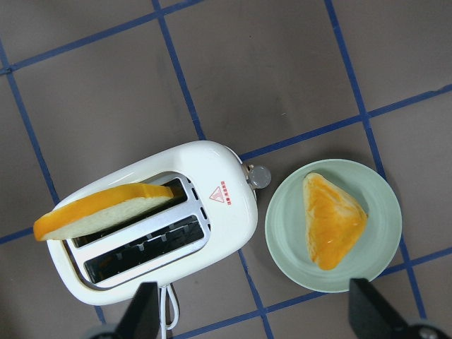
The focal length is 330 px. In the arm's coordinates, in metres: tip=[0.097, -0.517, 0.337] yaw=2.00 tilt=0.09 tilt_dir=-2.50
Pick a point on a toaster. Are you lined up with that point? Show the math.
Toaster: pixel (160, 246)
Where the gripper would land: (243, 221)
Error right in the picture ≈ -0.096 m
Error up in the picture ≈ -0.036 m
Picture right, in the arm's axes = (cos(yaw), sin(yaw)) = (cos(2.00), sin(2.00)) = (-0.416, 0.909)
Picture up, in the arm's axes = (-sin(yaw), cos(yaw)) = (-0.909, -0.416)
Move = error right × picture right + error up × picture up = -0.096 × (-0.416, 0.909) + (-0.036) × (-0.909, -0.416) = (0.073, -0.072) m
Goal = tip + move = (0.097, -0.517) + (0.073, -0.072) = (0.170, -0.589) m
Distance to move = √(0.073² + (-0.072)²) = 0.103 m
Lined up (within 0.02 m)? 0.103 ≥ 0.02, so no
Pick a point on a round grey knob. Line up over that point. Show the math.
Round grey knob: pixel (259, 176)
Where the gripper would land: (243, 221)
Error right in the picture ≈ 0.019 m
Error up in the picture ≈ 0.045 m
Picture right, in the arm's axes = (cos(yaw), sin(yaw)) = (cos(2.00), sin(2.00)) = (-0.416, 0.909)
Picture up, in the arm's axes = (-sin(yaw), cos(yaw)) = (-0.909, -0.416)
Move = error right × picture right + error up × picture up = 0.019 × (-0.416, 0.909) + 0.045 × (-0.909, -0.416) = (-0.049, -0.001) m
Goal = tip + move = (0.097, -0.517) + (-0.049, -0.001) = (0.048, -0.518) m
Distance to move = √((-0.049)² + (-0.001)²) = 0.049 m
Already lined up (within 0.02 m)? 0.049 ≥ 0.02, so no
